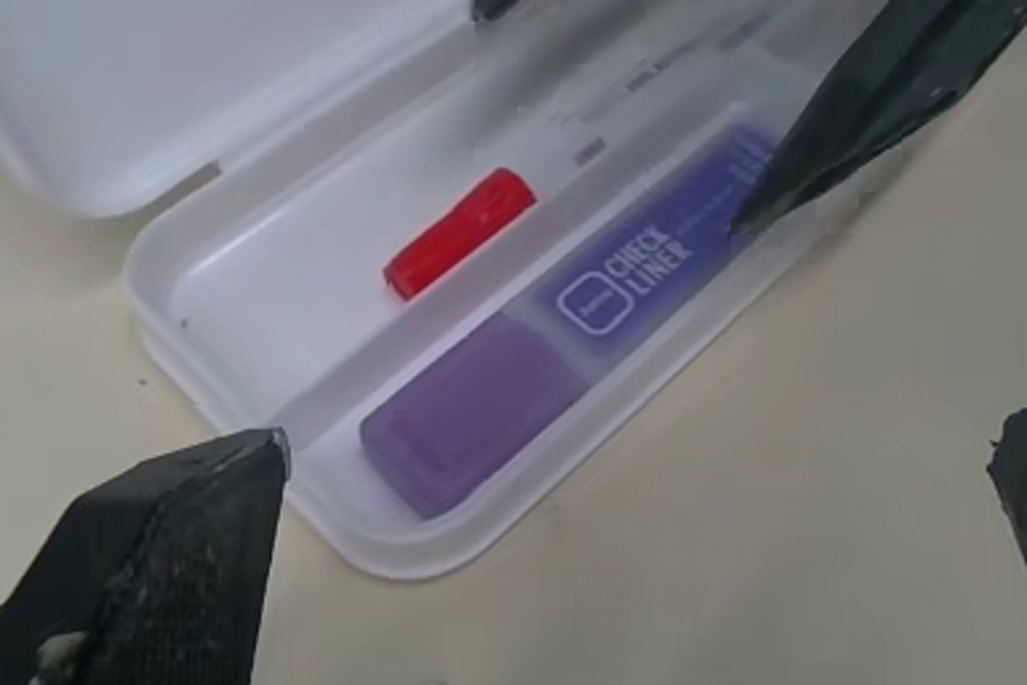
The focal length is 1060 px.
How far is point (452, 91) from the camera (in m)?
0.235
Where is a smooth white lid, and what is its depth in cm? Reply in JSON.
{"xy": [161, 43], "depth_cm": 19.3}
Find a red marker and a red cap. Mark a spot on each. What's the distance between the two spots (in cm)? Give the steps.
Red marker: pixel (598, 123), depth ≈ 23.1 cm
Red cap: pixel (502, 195), depth ≈ 21.2 cm
Offset across the image ≈ 2.8 cm
Depth offset = 23.1 − 21.2 = 1.9 cm
Total distance = √(offset across the image² + depth offset²) = √(2.8² + 1.9²) = 3.4 cm
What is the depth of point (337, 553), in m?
0.182
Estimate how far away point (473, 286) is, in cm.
20.8
